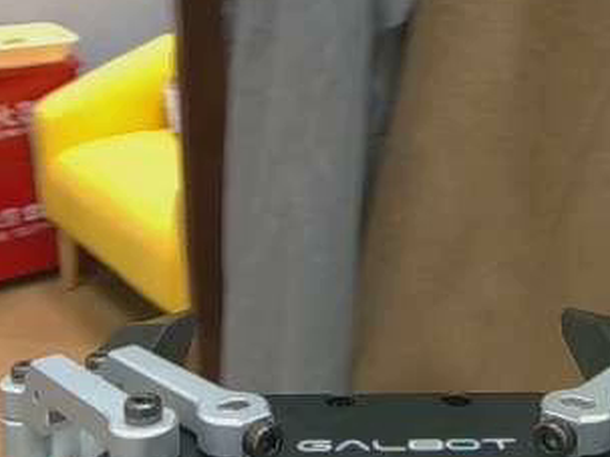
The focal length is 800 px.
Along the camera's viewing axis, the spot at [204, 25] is 54 cm out.
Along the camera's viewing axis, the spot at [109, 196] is 162 cm out.
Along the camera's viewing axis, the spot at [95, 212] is 165 cm out.
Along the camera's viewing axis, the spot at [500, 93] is 40 cm out.
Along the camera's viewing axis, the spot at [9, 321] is 191 cm out.
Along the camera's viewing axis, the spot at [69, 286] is 202 cm out.
